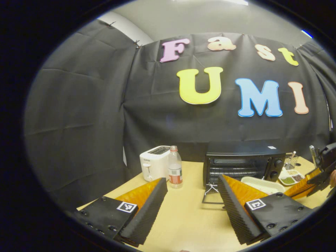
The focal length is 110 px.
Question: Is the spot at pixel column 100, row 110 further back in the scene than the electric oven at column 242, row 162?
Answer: Yes.

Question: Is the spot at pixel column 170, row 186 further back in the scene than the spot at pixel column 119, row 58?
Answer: No.

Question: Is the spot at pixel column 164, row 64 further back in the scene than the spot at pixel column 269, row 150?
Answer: Yes.

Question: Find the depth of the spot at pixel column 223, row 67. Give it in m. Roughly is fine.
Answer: 0.70 metres.

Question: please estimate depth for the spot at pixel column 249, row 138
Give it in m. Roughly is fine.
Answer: 0.63 metres.

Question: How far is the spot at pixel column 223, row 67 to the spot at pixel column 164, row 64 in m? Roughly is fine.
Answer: 0.54 metres.

